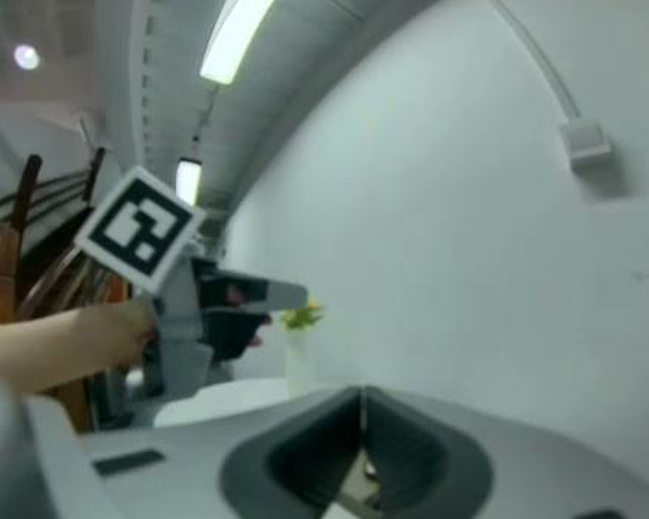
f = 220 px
At what distance from the camera does the spot at pixel (x=309, y=237) appear? No need to be exact. 4 feet
Tell me which of the spot at pixel (x=214, y=146) and the spot at pixel (x=300, y=243) is more distant from the lens. The spot at pixel (x=214, y=146)
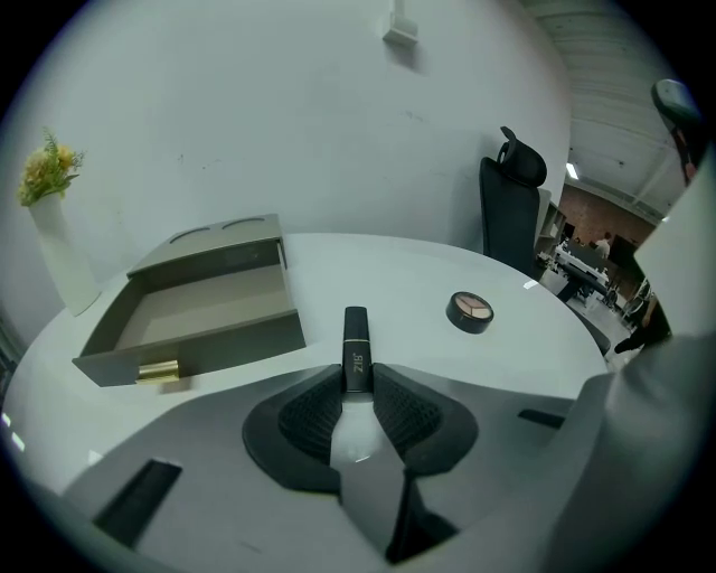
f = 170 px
At what distance from the camera does the spot at pixel (x=327, y=238) appear? No need to be exact. 1 foot
Tell me which of the spot at pixel (x=412, y=340) and the spot at pixel (x=273, y=310) is more distant from the lens. The spot at pixel (x=273, y=310)
